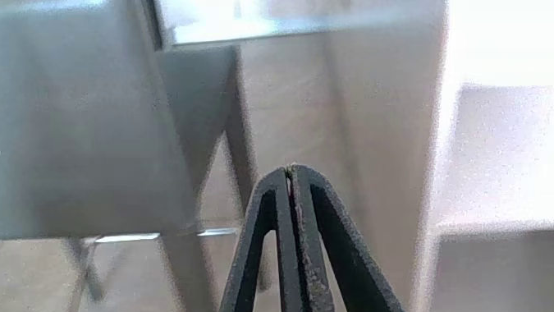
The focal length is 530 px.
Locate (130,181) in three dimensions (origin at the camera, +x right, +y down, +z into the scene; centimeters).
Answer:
(-14.0, 2.5, 49.8)

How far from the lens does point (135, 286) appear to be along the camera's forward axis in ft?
3.933

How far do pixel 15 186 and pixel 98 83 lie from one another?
155mm

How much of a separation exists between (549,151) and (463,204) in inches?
6.48

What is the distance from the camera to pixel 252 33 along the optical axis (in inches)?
94.36

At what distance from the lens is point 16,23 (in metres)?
0.415

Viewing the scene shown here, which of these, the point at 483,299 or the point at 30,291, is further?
the point at 30,291

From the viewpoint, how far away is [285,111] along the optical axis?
6.011 ft

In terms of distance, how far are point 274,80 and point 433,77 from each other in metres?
1.510

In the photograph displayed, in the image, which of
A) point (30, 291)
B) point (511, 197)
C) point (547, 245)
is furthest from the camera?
point (30, 291)

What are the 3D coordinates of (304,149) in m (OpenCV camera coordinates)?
(0.081, -0.016, 1.625)

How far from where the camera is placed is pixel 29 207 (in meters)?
0.521

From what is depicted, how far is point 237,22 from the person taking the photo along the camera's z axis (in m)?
2.370

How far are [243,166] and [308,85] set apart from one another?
1.055 m

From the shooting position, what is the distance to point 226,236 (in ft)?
4.338

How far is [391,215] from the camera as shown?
33.48 inches

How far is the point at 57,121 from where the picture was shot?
1.519ft

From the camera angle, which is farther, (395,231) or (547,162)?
(395,231)

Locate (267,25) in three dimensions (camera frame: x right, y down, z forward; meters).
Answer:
(-0.042, -0.568, 2.379)

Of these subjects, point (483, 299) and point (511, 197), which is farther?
point (483, 299)

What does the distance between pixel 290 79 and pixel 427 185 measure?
1.479 m

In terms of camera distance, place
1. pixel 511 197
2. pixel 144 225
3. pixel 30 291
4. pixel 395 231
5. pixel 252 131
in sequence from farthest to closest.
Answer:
pixel 252 131 > pixel 30 291 > pixel 395 231 > pixel 511 197 > pixel 144 225

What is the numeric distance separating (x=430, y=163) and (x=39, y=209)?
0.414 meters
